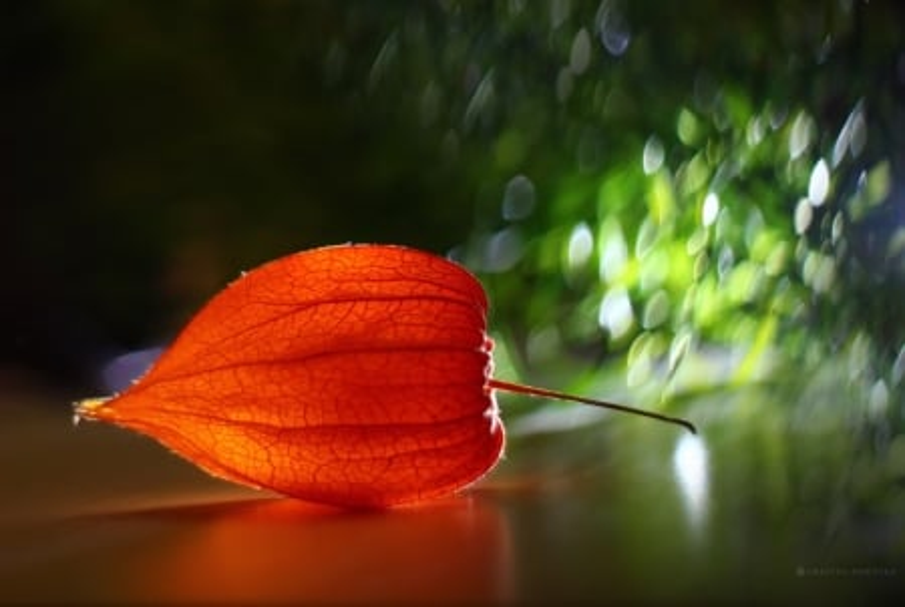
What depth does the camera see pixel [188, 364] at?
About 23.5 cm
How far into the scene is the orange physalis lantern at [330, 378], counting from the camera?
About 23.1 cm
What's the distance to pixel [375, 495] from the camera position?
About 23.7 cm
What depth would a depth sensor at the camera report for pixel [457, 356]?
About 23.2 cm
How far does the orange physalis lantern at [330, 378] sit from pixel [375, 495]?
About 1.7 cm
